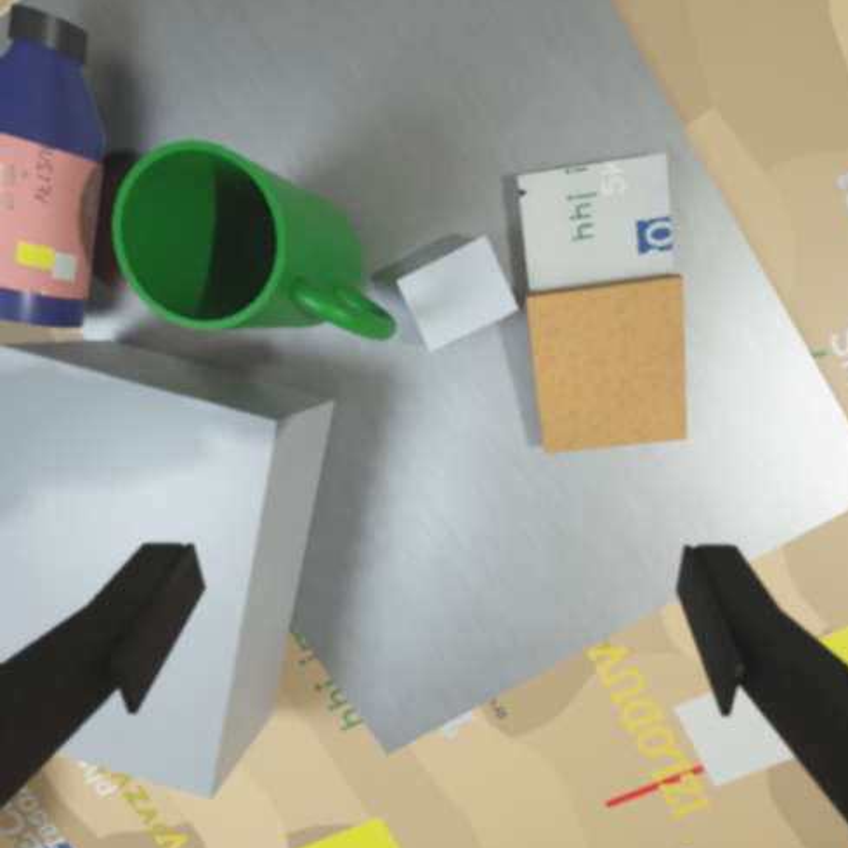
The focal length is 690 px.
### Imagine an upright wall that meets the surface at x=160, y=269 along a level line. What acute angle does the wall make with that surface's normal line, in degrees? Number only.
90

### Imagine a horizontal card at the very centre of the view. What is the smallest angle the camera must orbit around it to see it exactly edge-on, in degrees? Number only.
76

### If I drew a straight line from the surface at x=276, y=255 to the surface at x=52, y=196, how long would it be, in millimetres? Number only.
99

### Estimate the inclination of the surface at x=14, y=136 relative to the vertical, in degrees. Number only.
72

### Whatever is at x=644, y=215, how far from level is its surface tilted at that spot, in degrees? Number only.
0

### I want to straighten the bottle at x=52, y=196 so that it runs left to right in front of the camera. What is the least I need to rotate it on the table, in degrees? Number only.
76

